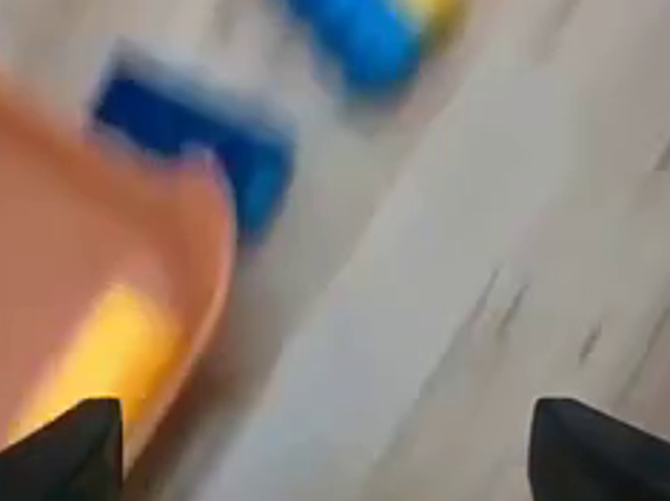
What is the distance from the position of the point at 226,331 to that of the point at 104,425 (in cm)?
20.7

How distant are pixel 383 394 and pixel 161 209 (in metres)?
0.10

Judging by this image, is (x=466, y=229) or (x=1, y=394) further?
(x=466, y=229)

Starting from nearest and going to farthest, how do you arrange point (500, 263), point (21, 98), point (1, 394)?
1. point (21, 98)
2. point (1, 394)
3. point (500, 263)

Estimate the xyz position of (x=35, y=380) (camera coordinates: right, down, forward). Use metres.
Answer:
(-0.096, 0.042, 0.288)

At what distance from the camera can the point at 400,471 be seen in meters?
0.29

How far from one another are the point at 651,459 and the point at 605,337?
22.6 cm

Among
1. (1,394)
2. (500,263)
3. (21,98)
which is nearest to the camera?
(21,98)

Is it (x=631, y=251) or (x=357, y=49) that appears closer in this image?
(x=357, y=49)

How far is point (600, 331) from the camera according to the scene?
1.013 ft

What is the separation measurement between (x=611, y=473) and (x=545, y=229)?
232 mm

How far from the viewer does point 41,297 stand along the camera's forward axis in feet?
0.97

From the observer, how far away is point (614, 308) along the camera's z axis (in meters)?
0.31

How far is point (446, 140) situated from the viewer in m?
0.32

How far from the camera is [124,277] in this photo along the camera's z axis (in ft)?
0.97

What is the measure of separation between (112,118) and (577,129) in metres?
0.16

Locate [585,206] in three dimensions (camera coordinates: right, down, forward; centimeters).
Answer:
(8.3, -1.5, 31.8)

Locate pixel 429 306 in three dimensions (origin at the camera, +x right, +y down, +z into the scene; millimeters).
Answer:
(30, 18, 306)

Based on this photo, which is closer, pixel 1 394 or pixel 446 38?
pixel 1 394

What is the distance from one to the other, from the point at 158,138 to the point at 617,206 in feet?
0.51

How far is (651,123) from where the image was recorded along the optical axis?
32.7cm

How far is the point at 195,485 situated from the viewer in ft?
0.94

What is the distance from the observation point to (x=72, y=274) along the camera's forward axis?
0.973 feet
